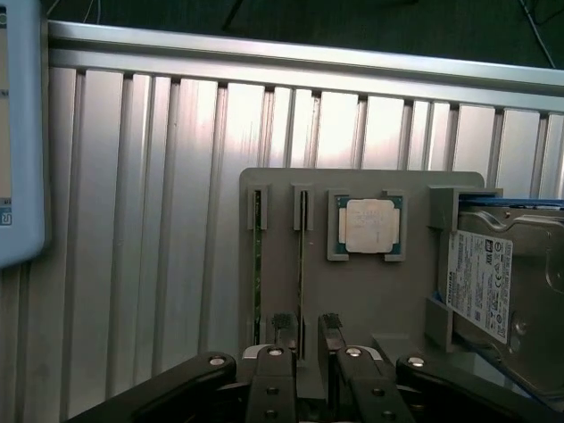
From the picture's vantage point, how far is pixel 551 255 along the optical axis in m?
0.174

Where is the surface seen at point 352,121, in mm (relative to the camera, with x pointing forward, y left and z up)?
(301, -60, 77)

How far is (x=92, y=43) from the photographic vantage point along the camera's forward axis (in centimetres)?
29.1

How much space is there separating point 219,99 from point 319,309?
0.198 m

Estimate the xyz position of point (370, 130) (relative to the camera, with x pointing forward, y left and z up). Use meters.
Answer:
(0.302, -0.076, 0.069)

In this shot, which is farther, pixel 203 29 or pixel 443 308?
pixel 203 29

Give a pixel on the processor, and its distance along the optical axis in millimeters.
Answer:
(367, 226), 283 millimeters

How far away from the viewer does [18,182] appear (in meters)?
0.264

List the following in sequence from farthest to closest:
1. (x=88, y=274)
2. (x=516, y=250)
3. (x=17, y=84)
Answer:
1. (x=88, y=274)
2. (x=17, y=84)
3. (x=516, y=250)

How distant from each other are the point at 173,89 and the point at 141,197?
9.7cm

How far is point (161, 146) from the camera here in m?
0.299

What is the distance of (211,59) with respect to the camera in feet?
0.976

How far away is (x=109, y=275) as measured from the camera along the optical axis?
0.988 ft

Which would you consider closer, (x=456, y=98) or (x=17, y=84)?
(x=17, y=84)

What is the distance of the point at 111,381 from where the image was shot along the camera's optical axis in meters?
0.306

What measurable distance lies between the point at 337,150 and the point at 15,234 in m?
0.263

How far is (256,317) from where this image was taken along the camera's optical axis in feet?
0.938

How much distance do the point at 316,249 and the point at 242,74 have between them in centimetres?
16.0
